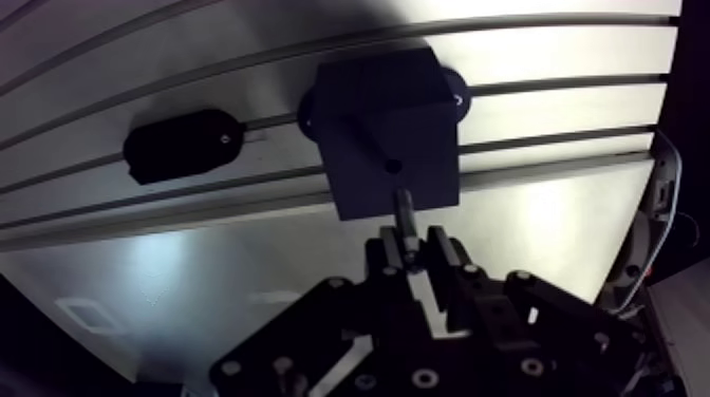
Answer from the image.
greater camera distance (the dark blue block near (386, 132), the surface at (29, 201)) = The surface at (29, 201).
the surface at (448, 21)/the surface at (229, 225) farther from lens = The surface at (229, 225).
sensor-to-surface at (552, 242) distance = 14.0 inches.
